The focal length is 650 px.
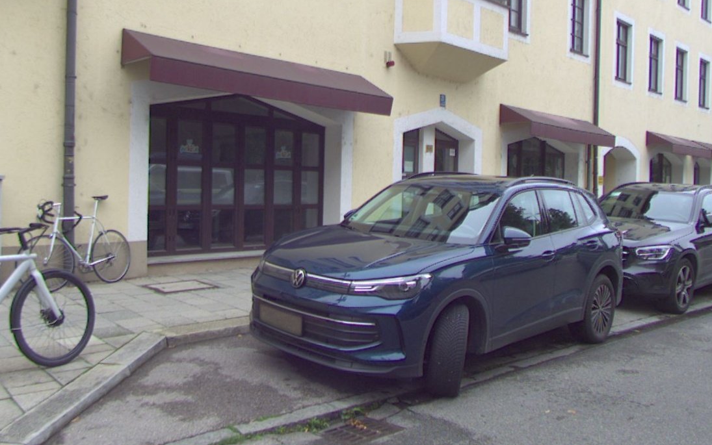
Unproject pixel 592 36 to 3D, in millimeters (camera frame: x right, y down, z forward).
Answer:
(6698, -5170, 19337)

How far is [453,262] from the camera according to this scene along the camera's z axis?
16.3 ft

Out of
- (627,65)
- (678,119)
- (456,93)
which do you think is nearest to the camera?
(456,93)

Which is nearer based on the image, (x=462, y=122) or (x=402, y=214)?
(x=402, y=214)

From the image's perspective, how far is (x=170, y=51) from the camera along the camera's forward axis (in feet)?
26.2

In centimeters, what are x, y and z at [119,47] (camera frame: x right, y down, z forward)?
(-316, -225, 822)

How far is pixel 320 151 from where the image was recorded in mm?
11856

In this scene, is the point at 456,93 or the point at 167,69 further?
the point at 456,93

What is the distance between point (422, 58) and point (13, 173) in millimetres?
8237

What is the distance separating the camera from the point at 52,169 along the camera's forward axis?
25.0ft

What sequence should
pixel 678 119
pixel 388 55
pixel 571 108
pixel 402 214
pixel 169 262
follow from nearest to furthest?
pixel 402 214, pixel 169 262, pixel 388 55, pixel 571 108, pixel 678 119

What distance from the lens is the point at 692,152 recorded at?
2600 cm

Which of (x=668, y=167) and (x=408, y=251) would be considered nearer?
(x=408, y=251)

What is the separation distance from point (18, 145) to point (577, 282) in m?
6.37

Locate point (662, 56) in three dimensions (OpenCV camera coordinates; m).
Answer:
(10.58, -5.62, 23.87)

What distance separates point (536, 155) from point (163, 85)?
501 inches

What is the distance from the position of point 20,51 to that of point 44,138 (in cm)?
103

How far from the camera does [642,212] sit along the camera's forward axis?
1114 centimetres

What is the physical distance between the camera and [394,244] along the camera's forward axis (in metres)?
5.14

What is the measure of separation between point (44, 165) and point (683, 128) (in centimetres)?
2389

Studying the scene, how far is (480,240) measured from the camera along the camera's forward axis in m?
5.35

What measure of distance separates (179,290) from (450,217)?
3369mm

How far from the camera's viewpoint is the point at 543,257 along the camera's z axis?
5930 mm
